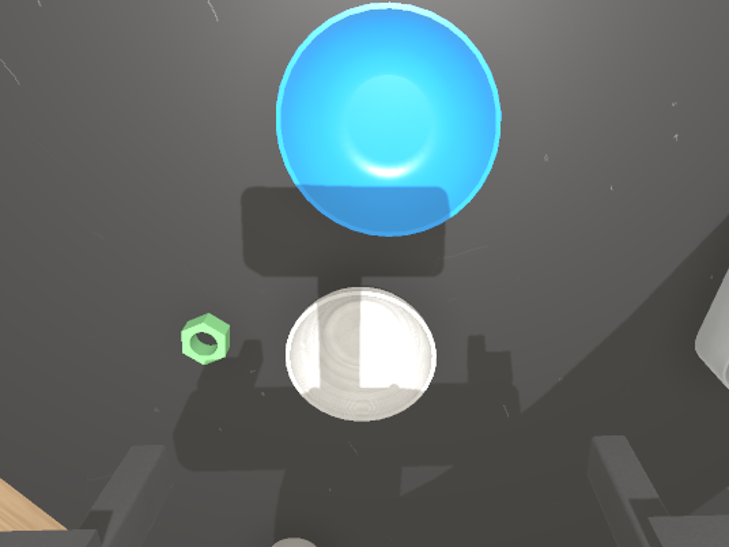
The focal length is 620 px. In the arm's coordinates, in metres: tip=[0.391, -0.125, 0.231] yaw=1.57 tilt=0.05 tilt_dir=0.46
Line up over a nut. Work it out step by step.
Nut: at (201, 349)
Going straight down, the gripper lands at: (383, 164)
Offset right in the image ≈ -0.146 m
Offset up in the image ≈ -0.138 m
Image right, in the arm's axes = (cos(yaw), sin(yaw)) = (cos(1.57), sin(1.57)) = (0.001, 1.000)
Image up, in the arm's axes = (-sin(yaw), cos(yaw)) = (-1.000, 0.001)
Move = offset right × image right + offset up × image up = -0.146 × (0.001, 1.000) + (-0.138) × (-1.000, 0.001) = (0.138, -0.146) m
Goal = tip + move = (0.391, -0.125) + (0.138, -0.146) = (0.529, -0.271) m
Distance to move = √(0.138² + (-0.146)²) = 0.201 m
Lined up before the move (within 0.02 m)? 0.201 ≥ 0.02, so no
